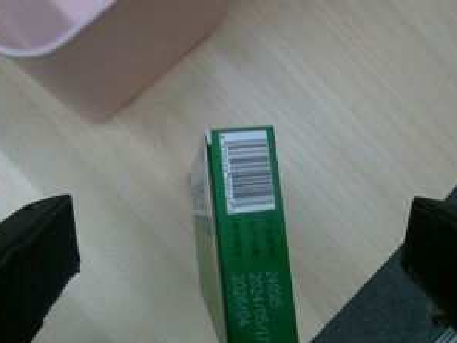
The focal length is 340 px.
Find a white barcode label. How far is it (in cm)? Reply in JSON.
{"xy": [244, 144], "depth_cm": 13.0}
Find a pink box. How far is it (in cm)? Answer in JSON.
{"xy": [94, 47], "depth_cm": 16.2}
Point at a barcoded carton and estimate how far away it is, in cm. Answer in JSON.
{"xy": [244, 277], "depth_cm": 12.6}
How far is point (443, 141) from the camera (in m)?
0.29
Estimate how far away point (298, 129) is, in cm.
28.2
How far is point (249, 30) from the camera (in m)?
0.28
